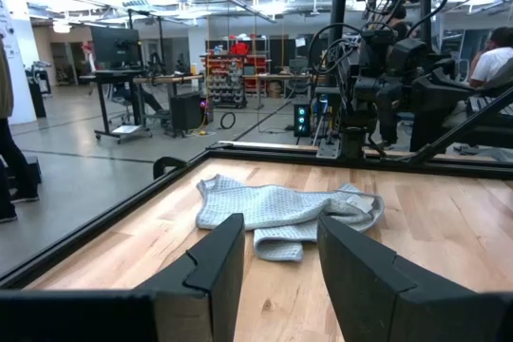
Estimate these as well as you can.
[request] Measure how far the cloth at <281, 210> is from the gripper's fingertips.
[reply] 37.0 cm
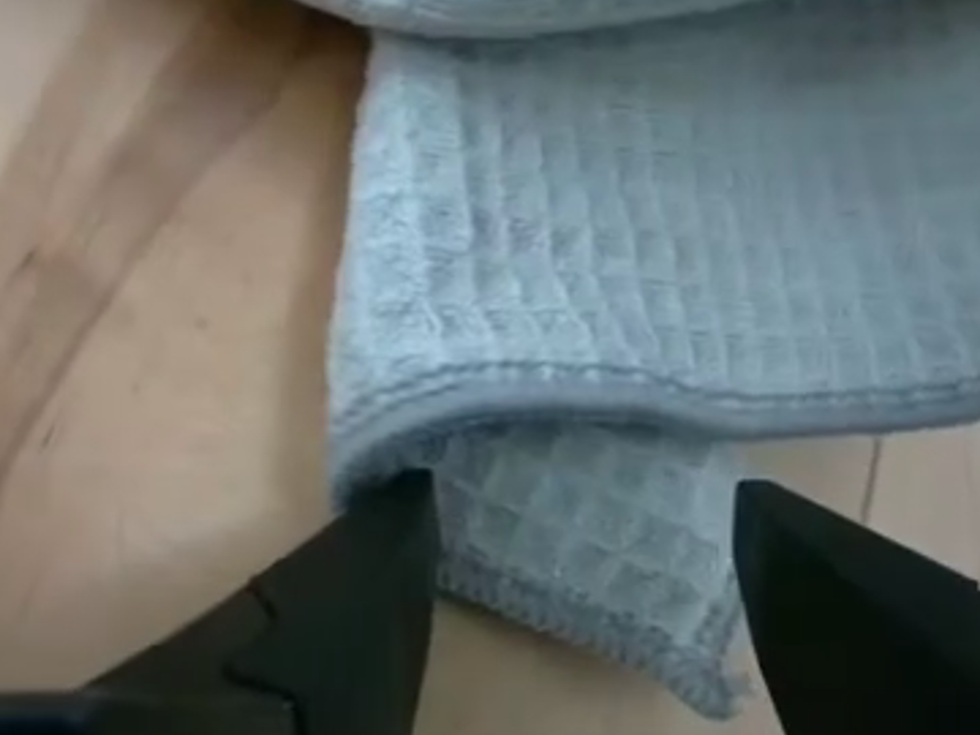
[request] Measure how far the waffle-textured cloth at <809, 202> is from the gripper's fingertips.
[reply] 4.9 cm
